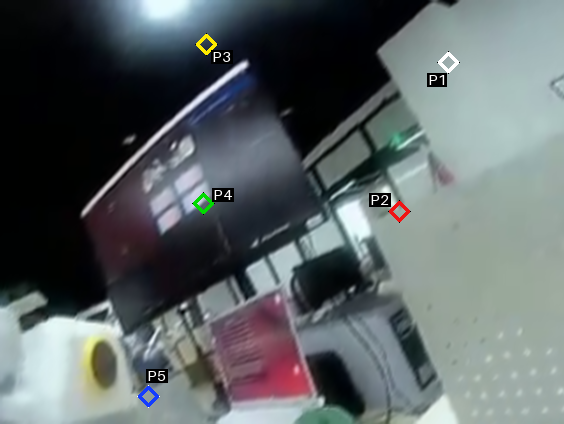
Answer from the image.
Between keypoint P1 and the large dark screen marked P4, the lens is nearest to the large dark screen marked P4.
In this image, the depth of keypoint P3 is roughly 238 centimetres.
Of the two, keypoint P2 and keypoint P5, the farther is keypoint P5.
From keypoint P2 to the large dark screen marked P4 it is 43 centimetres.
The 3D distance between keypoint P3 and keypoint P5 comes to 373 centimetres.
